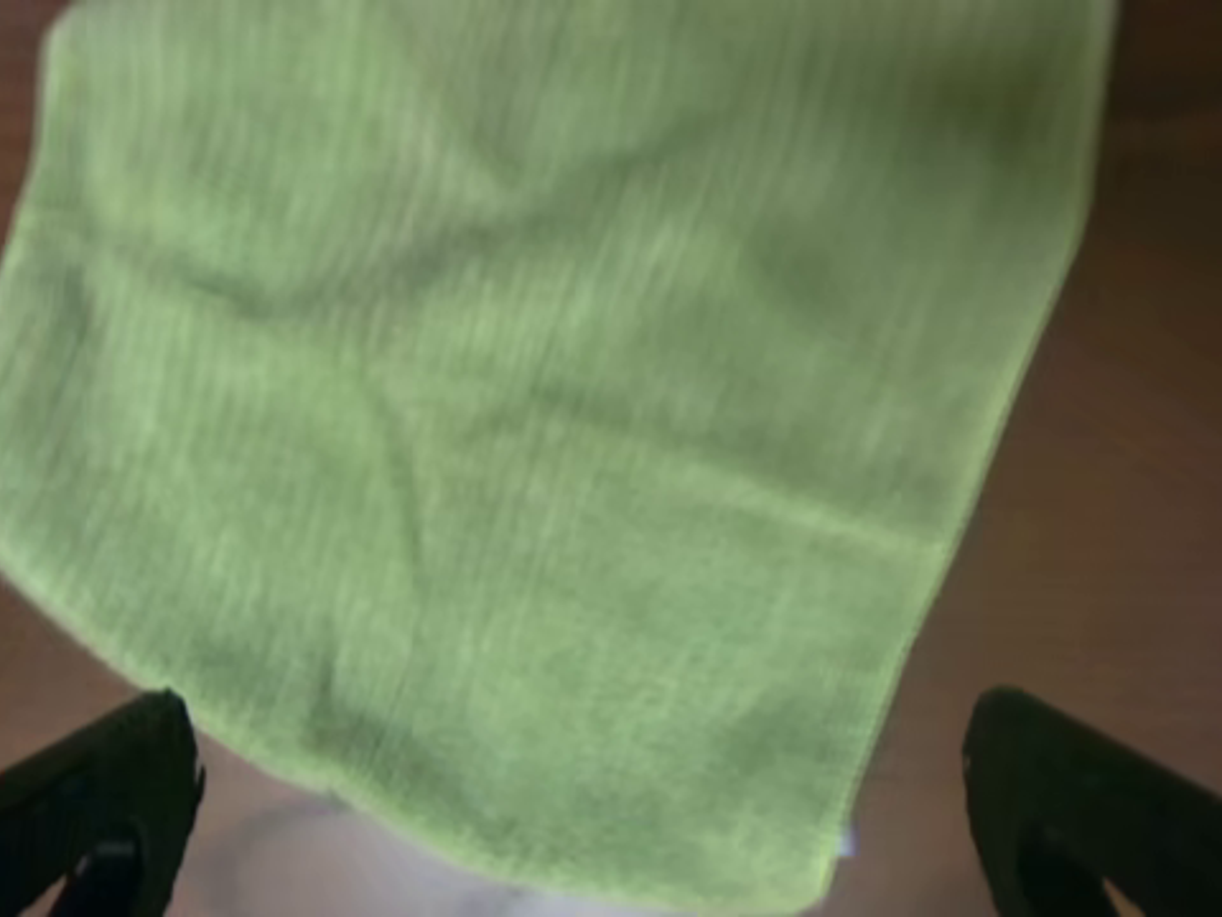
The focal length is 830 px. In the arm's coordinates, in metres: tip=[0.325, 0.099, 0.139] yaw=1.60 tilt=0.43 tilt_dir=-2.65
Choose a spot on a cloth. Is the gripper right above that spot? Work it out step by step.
Cloth: at (520, 304)
Where the gripper would land: (672, 551)
Offset right in the image: about -0.045 m
Offset up in the image: about 0.072 m
Image right, in the arm's axes = (cos(yaw), sin(yaw)) = (cos(1.60), sin(1.60)) = (-0.029, 1.000)
Image up, in the arm's axes = (-sin(yaw), cos(yaw)) = (-1.000, -0.029)
Move = offset right * image right + offset up * image up = -0.045 * (-0.029, 1.000) + 0.072 * (-1.000, -0.029) = (-0.071, -0.047) m
Target = tip + move = (0.325, 0.099) + (-0.071, -0.047) = (0.254, 0.052) m
Length of the move = sqrt((-0.071)^2 + (-0.047)^2) = 0.085 m
Lined up (within 0.02 m)? 0.085 >= 0.02, so no
